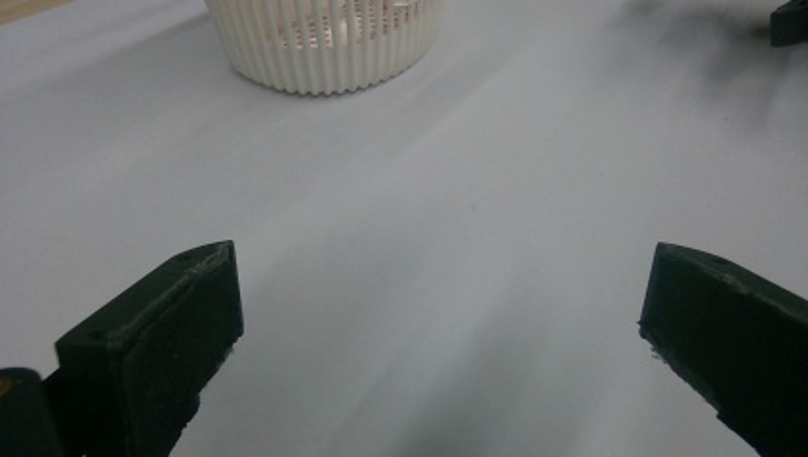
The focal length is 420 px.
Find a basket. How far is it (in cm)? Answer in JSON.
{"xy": [309, 46], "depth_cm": 21.0}
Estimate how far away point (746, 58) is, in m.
0.288
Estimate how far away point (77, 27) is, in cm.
27.8
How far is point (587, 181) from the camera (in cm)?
21.0
